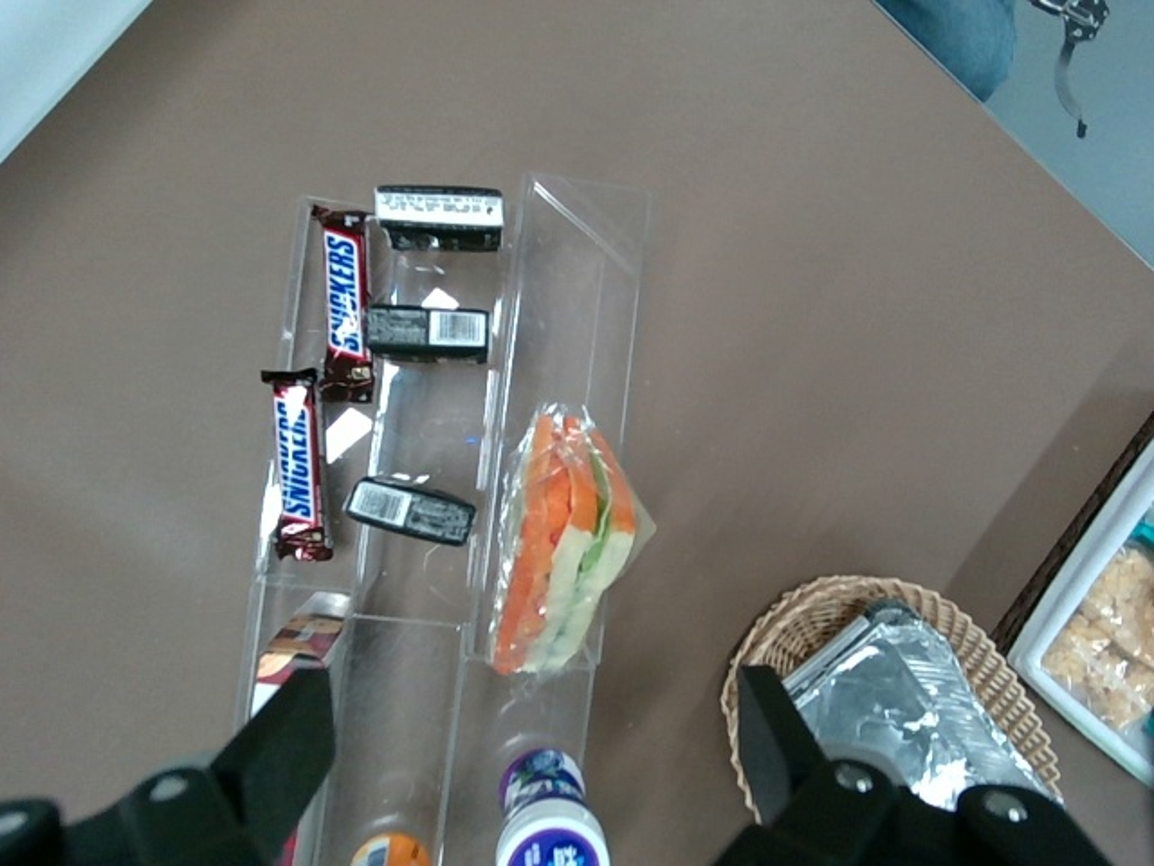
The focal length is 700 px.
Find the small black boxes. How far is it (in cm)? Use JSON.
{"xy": [412, 511], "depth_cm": 40.6}
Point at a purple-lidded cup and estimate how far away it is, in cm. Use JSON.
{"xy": [541, 794], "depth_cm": 35.2}
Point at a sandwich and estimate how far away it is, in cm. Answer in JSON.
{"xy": [568, 542], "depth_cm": 31.2}
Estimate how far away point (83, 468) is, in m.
0.514
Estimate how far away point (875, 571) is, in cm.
59.0
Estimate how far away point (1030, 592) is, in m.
0.603
